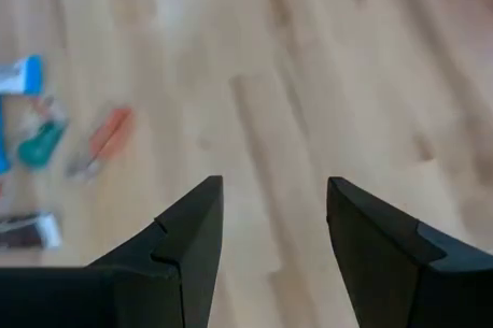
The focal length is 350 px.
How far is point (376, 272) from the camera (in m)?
0.08
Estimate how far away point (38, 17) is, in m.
0.32
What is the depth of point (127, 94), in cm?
29.6
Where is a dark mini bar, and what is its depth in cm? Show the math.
Pixel: (10, 233)
Edge pixels: (8, 215), (11, 248)
Size in pixels = sqrt((11 - 8)**2 + (248 - 215)**2) = 33 px
True size ~ 2.6 cm
Distance = focal length * true size / size in pixels = 350 * 2.6 / 33 = 27.6 cm
